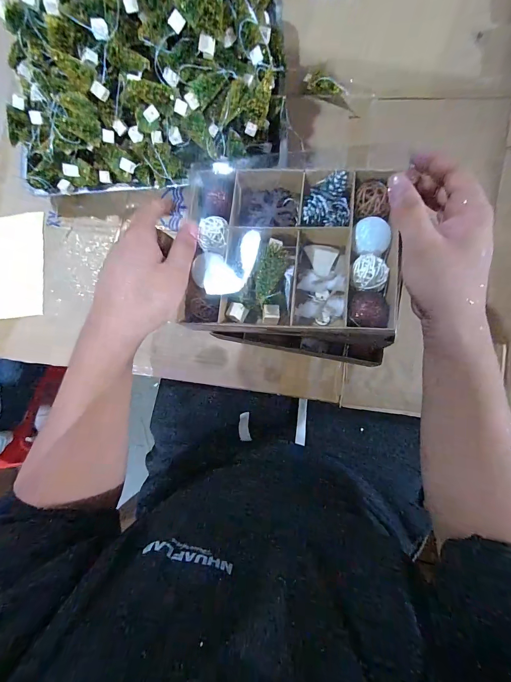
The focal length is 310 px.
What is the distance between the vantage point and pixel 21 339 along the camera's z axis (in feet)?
1.85

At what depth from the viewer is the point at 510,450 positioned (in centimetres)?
28.4

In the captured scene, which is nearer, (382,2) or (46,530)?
(46,530)

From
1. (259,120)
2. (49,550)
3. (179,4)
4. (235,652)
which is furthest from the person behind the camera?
(259,120)

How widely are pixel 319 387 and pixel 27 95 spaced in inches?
24.35

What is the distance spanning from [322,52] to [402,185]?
0.49 m

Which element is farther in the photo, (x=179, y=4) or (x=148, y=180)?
(x=148, y=180)

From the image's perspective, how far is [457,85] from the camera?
496 millimetres

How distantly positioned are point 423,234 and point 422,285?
39mm

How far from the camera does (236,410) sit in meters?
0.51

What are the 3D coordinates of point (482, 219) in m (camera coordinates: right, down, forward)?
(0.170, -0.091, 0.234)

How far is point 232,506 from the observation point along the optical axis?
40.6 cm

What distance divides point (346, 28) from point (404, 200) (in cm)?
53.4

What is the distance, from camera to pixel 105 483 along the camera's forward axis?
31.4cm

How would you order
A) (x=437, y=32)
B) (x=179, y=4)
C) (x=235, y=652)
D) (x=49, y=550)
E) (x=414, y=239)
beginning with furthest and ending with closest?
(x=437, y=32) → (x=179, y=4) → (x=235, y=652) → (x=49, y=550) → (x=414, y=239)

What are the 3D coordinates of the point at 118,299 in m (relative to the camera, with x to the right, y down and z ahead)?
(-0.113, -0.034, 0.258)

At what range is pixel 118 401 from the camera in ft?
0.96

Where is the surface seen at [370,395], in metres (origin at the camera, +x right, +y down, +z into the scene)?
(0.174, 0.083, 0.476)

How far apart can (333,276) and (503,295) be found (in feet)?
1.00

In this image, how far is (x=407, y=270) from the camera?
0.26 metres

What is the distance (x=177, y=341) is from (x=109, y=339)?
0.25 metres

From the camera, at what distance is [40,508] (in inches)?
11.59

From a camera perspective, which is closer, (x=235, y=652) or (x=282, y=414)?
(x=235, y=652)
